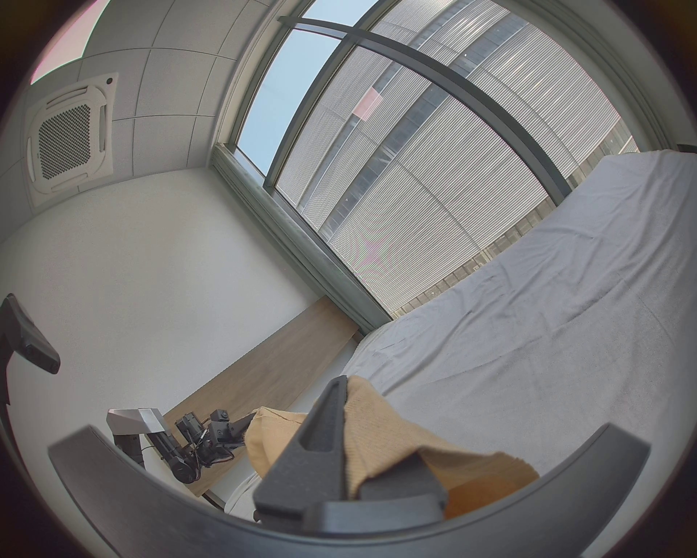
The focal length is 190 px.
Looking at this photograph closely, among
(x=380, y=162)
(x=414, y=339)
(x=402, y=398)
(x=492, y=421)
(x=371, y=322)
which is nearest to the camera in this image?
(x=492, y=421)

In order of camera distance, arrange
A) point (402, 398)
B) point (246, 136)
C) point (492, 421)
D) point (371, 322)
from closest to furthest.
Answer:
point (492, 421) → point (402, 398) → point (371, 322) → point (246, 136)

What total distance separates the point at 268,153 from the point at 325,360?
191.5cm

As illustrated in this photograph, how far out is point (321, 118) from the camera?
1.16 metres

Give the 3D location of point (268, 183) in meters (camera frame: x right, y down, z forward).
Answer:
(-0.756, -0.911, 1.592)

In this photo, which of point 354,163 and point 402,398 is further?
point 354,163

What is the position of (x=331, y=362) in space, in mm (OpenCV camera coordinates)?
(-117, 581, 1256)

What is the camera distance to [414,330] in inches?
35.99

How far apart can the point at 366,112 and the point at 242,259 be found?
1409 millimetres

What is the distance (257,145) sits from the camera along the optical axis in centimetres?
157.2

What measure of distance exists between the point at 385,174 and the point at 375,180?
0.08 metres

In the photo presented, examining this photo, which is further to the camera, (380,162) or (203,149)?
(203,149)

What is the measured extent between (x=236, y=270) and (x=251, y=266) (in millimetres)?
124

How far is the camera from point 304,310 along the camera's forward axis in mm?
1359

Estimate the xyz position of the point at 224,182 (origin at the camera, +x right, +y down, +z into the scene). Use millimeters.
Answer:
(-1386, -1088, 1726)

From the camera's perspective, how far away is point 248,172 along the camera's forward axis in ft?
4.88

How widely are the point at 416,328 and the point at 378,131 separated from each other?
4.011 ft

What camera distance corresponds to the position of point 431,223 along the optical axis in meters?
1.08

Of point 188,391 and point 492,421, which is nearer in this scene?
point 492,421

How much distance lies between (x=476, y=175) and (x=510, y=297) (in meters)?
0.76

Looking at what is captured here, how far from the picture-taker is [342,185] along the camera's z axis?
1.30 metres

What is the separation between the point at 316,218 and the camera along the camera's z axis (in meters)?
1.53

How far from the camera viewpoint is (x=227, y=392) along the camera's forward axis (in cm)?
78.2
